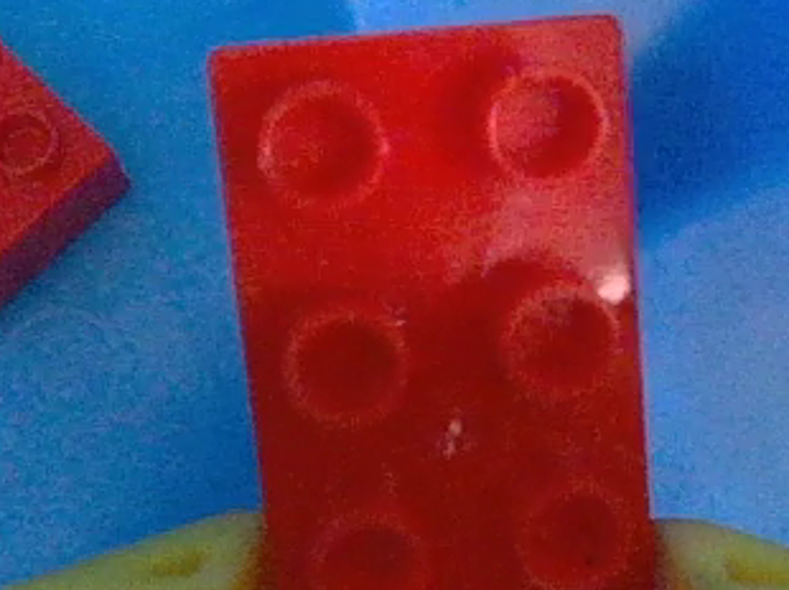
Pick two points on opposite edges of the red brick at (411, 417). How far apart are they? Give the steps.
Real span ≈ 3.1 cm
Edges: (254, 432), (642, 397)
Apparent span = √((642 − 254)² + (432 − 397)²) = 390 px
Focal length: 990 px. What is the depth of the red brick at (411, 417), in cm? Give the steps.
Depth = focal length × real span ÷ apparent span = 990 × 3.1 ÷ 390 = 7.9 cm
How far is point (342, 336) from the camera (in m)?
0.077
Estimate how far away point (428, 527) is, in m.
0.080
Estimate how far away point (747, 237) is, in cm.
8.3
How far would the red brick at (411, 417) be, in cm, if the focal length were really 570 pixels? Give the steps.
Depth = focal length × real span ÷ apparent span = 570 × 3.1 ÷ 390 = 4.5 cm
